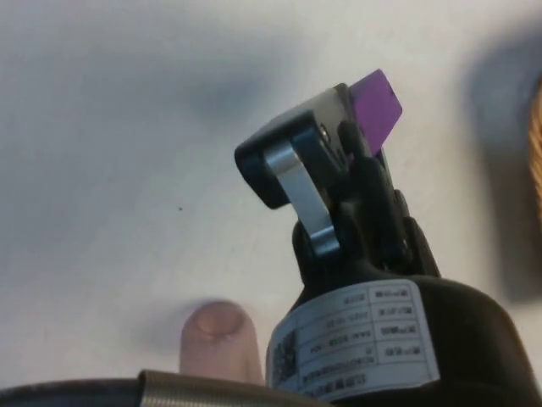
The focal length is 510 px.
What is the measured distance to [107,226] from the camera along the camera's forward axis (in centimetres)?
37.7

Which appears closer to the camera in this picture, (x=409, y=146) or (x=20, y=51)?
(x=20, y=51)

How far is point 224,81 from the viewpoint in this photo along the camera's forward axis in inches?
12.54

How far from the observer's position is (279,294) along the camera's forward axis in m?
0.443

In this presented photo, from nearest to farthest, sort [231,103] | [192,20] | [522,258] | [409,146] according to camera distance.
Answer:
[192,20] < [231,103] < [409,146] < [522,258]

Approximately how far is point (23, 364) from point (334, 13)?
39.1 centimetres

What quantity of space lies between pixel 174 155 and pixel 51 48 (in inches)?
3.78

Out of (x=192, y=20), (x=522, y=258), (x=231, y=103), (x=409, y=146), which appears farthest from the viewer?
(x=522, y=258)

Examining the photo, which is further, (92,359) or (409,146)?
(92,359)

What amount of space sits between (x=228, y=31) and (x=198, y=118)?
0.058m

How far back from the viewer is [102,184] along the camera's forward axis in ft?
1.164

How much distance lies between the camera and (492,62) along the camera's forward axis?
1.083 ft

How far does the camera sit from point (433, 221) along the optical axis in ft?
1.344

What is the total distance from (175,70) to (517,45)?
213 mm

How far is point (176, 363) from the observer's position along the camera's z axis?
0.484 meters

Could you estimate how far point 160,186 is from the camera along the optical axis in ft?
1.182

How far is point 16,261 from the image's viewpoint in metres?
0.388

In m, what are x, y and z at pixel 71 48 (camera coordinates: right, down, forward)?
(-0.115, -0.094, 0.297)

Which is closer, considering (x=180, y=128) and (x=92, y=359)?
(x=180, y=128)

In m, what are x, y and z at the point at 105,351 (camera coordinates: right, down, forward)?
(-0.149, 0.124, 0.462)

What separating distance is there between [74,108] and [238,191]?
0.120 metres

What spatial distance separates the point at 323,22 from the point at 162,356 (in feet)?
1.067

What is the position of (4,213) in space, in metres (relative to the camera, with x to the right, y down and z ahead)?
(-0.186, 0.001, 0.360)
